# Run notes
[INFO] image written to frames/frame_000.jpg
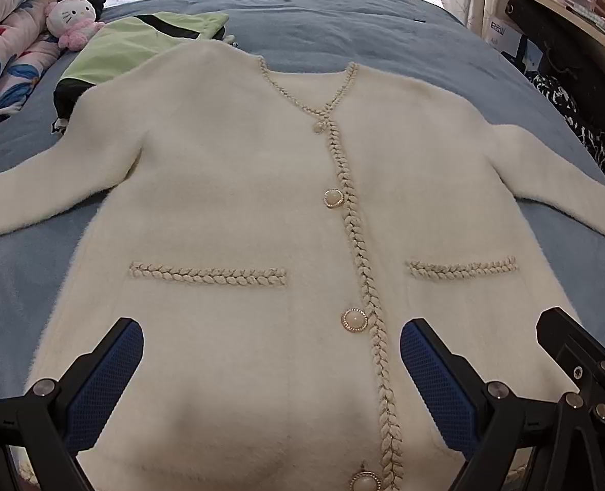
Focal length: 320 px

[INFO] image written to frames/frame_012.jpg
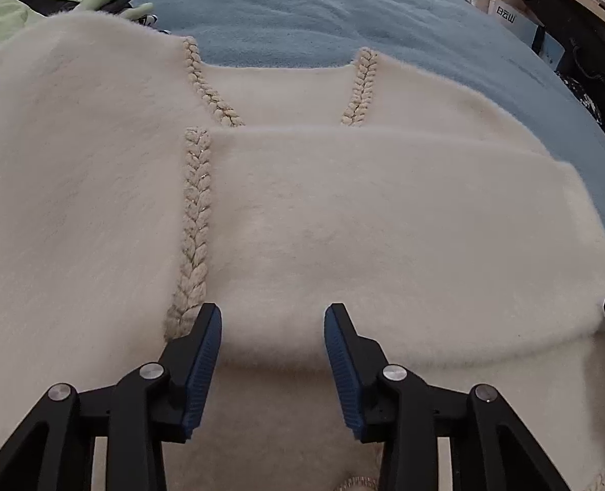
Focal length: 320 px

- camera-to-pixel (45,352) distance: 10.0 centimetres
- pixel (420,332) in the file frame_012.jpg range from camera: 14.2 centimetres
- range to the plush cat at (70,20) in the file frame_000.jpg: 54.2 centimetres
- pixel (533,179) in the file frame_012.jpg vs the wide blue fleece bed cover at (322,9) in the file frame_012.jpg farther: the wide blue fleece bed cover at (322,9) in the file frame_012.jpg
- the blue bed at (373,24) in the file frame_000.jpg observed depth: 69.5 centimetres
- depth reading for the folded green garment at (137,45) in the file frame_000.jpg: 41.3 centimetres
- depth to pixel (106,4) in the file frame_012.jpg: 18.3 centimetres
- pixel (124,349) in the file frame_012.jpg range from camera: 11.5 centimetres
